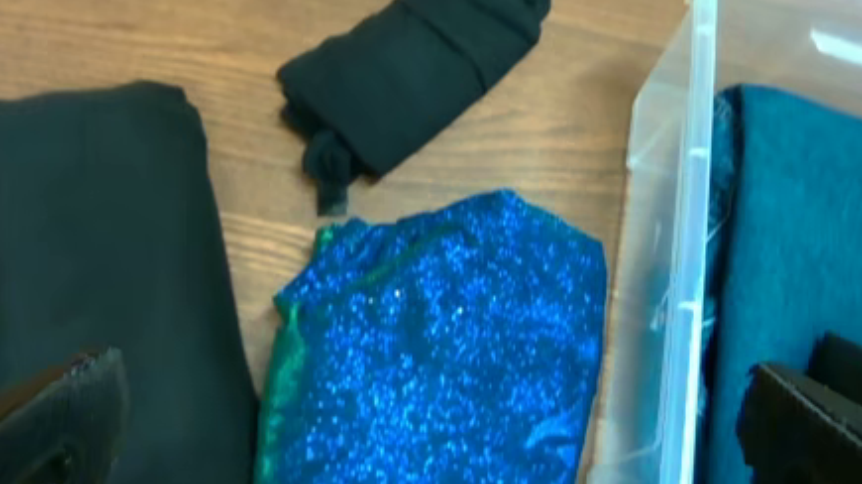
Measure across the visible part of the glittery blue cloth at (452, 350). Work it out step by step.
True size: about 17.5 cm
Edge pixels: (274, 350), (601, 350)
Apparent size = 601 - 274 = 327 px
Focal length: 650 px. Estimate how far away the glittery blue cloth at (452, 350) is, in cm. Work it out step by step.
Depth = focal length * true size / apparent size = 650 * 17.5 / 327 = 34.8 cm
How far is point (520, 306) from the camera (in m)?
0.345
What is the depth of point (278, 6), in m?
0.484
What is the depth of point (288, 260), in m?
0.400
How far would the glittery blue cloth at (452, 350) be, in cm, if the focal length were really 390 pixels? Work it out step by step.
Depth = focal length * true size / apparent size = 390 * 17.5 / 327 = 20.9 cm
